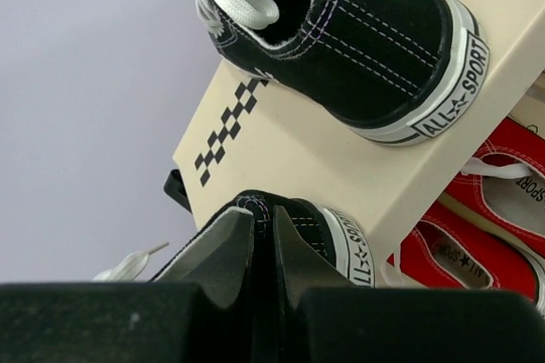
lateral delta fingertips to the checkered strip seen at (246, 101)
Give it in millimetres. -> left: 16 millimetres
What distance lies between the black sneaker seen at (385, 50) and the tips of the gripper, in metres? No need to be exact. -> 0.07 metres
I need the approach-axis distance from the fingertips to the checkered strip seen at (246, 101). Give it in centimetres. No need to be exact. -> 16 centimetres
